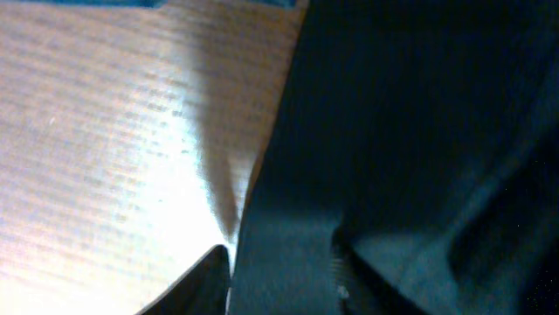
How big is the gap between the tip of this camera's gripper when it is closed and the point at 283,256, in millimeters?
8

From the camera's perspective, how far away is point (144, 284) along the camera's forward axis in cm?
11.5

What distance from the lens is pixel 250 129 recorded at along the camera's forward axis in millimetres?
86

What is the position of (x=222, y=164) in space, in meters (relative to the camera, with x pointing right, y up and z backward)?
(-0.019, -0.002, -0.091)

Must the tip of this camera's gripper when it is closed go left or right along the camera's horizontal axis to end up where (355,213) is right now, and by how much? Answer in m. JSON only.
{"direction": "right", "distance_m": 0.025}

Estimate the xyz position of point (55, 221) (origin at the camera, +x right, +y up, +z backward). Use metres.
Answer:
(-0.083, -0.023, -0.103)

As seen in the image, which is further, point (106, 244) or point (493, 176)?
point (106, 244)

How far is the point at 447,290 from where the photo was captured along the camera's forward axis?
0.10 metres

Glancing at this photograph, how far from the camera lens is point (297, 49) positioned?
0.07 metres

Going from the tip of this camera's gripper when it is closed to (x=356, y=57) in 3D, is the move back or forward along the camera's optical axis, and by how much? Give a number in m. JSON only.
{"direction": "back", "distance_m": 0.020}

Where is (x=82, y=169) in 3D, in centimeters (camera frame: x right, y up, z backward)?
(-6.6, -0.4, -9.4)

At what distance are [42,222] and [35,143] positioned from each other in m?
0.03

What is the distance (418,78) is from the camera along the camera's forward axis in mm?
76

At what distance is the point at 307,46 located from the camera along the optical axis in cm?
7.4

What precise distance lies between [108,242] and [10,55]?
6.8cm

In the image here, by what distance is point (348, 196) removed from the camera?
0.301ft

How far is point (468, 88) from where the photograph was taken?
76 millimetres

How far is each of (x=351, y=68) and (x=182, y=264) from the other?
0.305ft

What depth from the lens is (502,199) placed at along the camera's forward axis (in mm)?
88

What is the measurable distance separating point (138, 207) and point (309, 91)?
0.234ft

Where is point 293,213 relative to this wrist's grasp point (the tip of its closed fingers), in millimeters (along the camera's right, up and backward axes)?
(5, 15, 0)

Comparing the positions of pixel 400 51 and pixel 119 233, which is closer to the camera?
pixel 400 51
